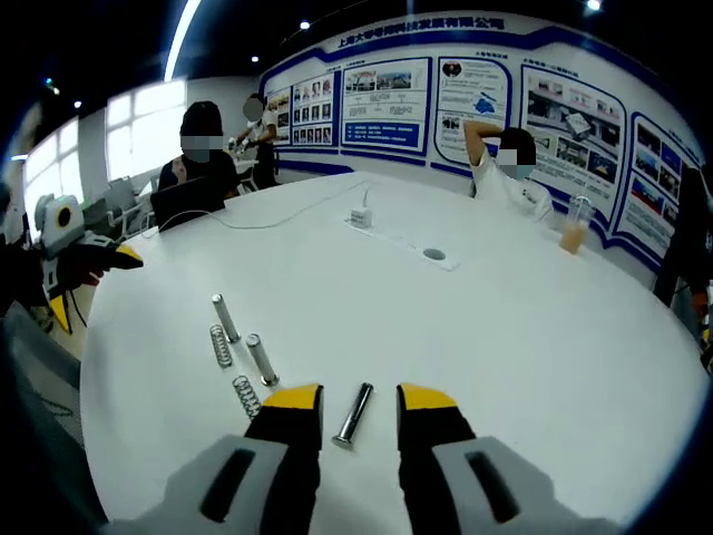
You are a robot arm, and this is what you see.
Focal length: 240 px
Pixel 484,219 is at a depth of 61 cm.
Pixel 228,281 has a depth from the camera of 31 cm.
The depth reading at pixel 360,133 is 236 cm.
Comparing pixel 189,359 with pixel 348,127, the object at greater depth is pixel 348,127.
